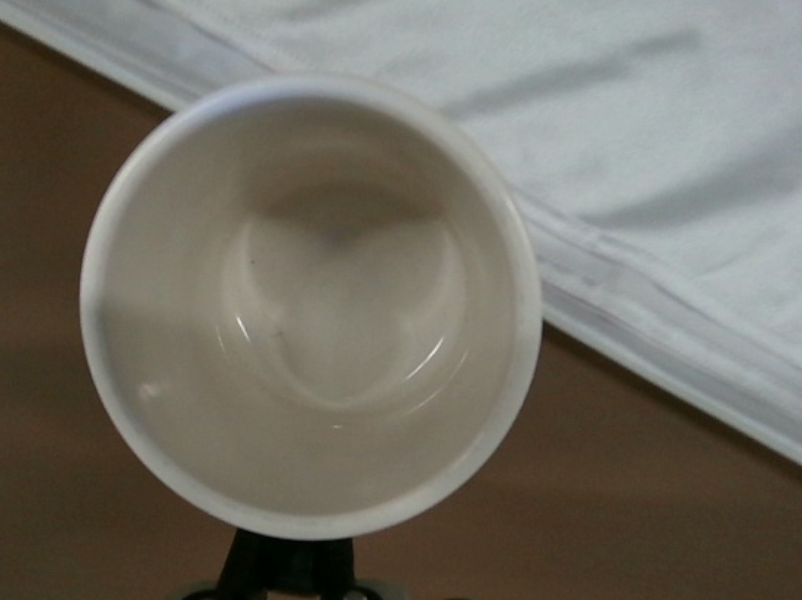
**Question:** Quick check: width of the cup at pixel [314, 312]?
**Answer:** Close to 10.5 cm.

